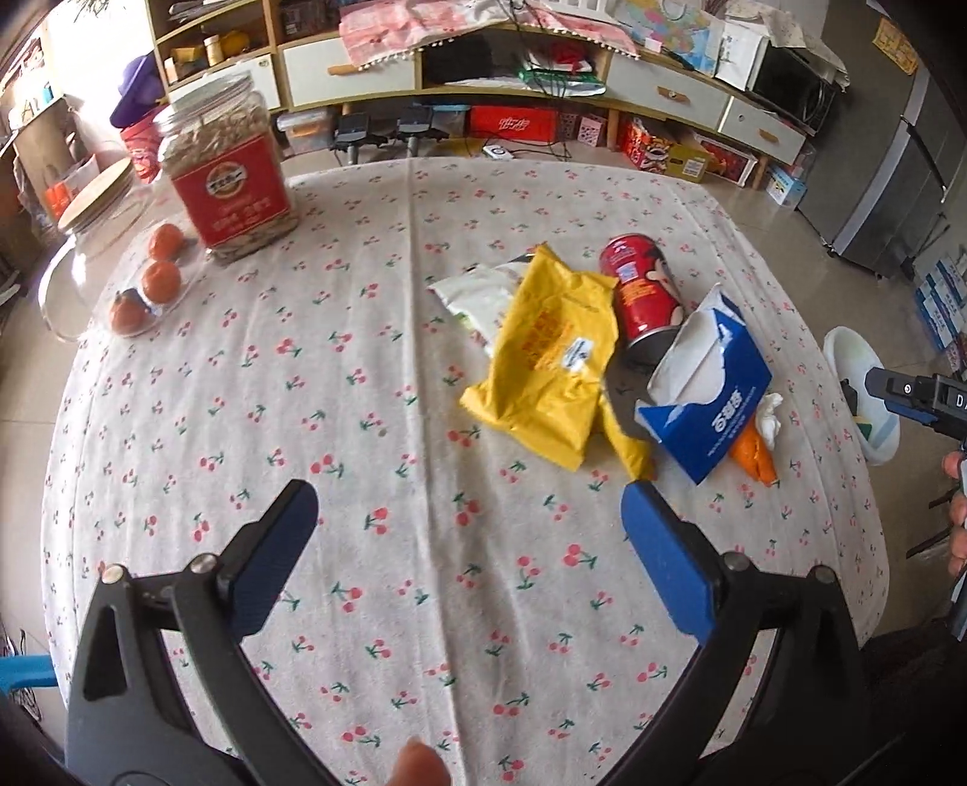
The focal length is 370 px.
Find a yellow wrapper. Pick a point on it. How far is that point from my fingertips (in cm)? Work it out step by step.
Where the fingertips would meet: pixel (467, 477), depth ≈ 13.1 cm
Yellow wrapper: pixel (538, 394), depth ≈ 20.3 cm
Ahead = object depth - fingertip depth = 20.3 - 13.1 = 7.2 cm
Right of the fingertips ≈ 3.9 cm
Down from the fingertips ≈ -2.7 cm
Total distance = sqrt(ahead^2 + right^2 + down^2) = sqrt(7.2^2 + 3.9^2 + (-2.7)^2) = 8.6 cm
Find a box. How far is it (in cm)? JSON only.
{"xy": [525, 124], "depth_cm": 97.1}
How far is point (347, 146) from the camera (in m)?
0.84
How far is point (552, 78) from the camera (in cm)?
77.7
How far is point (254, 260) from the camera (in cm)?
26.5
